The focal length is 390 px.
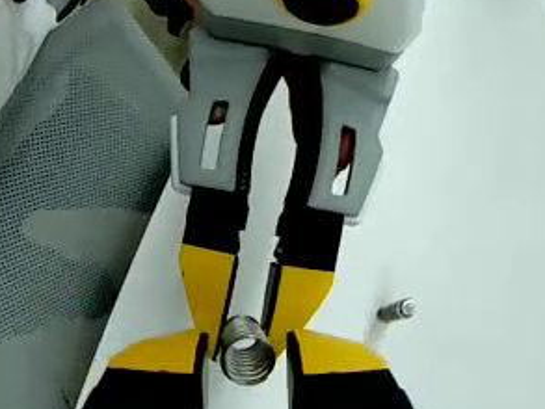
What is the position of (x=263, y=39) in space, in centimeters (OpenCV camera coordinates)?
(-0.3, -6.1, 13.8)

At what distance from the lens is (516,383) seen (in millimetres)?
294

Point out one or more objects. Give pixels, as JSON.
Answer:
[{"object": "grey mesh chair", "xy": [23, 250]}]

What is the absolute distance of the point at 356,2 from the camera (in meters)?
0.10

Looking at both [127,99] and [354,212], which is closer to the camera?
[354,212]

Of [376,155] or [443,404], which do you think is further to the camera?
[443,404]

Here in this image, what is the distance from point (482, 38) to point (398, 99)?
18.9cm

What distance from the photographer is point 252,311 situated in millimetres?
321

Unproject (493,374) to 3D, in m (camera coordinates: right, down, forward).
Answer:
(0.204, 0.164, 0.299)

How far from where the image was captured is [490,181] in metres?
0.37

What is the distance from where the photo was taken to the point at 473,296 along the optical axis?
0.33 m

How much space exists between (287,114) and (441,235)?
0.19m

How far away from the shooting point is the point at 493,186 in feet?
1.20

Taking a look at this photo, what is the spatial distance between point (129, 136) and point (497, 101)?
412 millimetres

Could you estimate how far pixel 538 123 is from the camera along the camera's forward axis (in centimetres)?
39.6

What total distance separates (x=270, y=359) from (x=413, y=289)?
24.5cm

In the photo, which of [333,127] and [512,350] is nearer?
[333,127]

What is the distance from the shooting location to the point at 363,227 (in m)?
0.35
